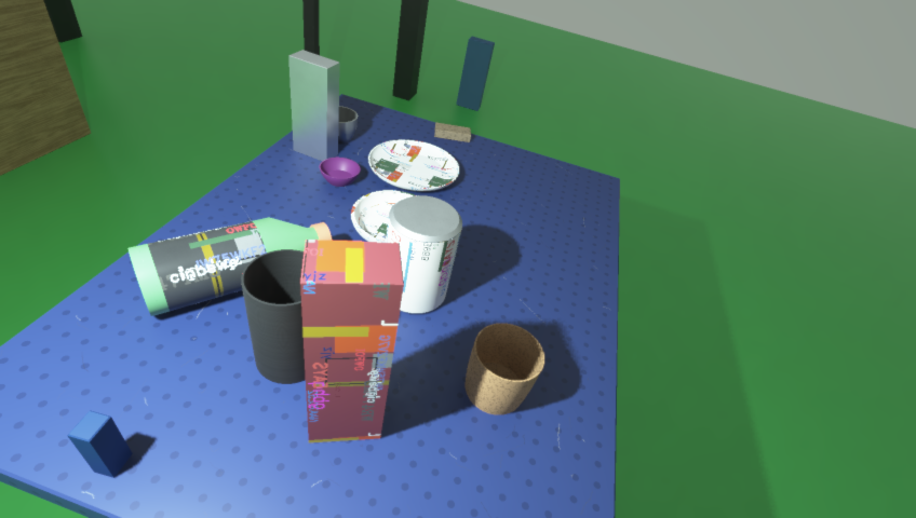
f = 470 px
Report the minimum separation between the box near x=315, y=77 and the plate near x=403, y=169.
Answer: approximately 4.9 centimetres
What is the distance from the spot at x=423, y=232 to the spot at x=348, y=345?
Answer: approximately 16.3 centimetres
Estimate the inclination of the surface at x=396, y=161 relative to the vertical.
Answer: approximately 90°
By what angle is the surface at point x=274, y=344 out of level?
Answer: approximately 90°
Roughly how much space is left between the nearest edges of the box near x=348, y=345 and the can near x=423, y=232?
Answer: approximately 10.6 centimetres
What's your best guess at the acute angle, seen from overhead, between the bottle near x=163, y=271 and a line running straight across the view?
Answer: approximately 35°
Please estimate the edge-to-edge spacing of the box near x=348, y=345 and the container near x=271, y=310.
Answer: approximately 2.3 centimetres
